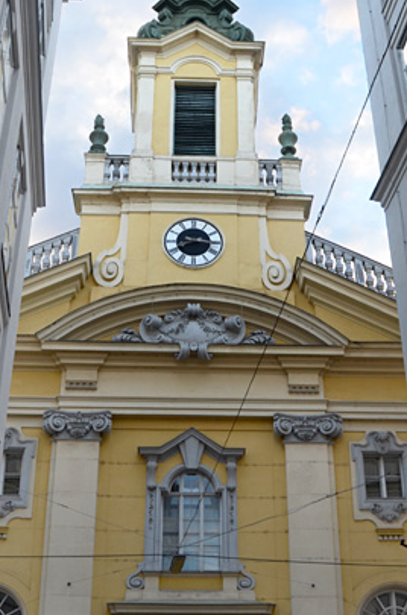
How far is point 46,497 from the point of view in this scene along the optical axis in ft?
72.4

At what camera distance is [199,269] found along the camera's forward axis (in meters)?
25.4

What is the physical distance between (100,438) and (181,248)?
5.87 meters

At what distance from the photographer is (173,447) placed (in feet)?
74.2

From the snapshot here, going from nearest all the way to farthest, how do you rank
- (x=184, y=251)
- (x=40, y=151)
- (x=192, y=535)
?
1. (x=40, y=151)
2. (x=192, y=535)
3. (x=184, y=251)

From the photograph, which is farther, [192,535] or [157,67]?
[157,67]

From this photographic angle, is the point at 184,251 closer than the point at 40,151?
No

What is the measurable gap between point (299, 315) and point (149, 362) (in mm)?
3976

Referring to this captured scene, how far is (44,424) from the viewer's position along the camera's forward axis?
74.6 ft

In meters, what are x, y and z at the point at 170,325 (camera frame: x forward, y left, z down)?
(24.23, 0.82, 0.47)

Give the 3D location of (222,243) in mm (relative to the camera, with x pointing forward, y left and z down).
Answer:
(25769, -513, -1694)

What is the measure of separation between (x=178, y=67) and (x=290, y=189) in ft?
17.6

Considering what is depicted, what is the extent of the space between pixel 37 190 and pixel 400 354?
33.8ft

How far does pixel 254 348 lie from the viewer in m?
23.7

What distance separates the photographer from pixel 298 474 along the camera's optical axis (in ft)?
73.6

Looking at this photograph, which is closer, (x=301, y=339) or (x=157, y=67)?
(x=301, y=339)

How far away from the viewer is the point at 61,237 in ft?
86.7

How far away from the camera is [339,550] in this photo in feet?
70.9

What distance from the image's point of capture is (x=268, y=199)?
26.4 m

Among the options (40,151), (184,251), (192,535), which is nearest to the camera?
(40,151)

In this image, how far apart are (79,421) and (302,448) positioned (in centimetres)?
537

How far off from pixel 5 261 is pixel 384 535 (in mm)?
11415

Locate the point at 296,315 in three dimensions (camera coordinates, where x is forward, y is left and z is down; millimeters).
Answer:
(24188, -2364, 196)
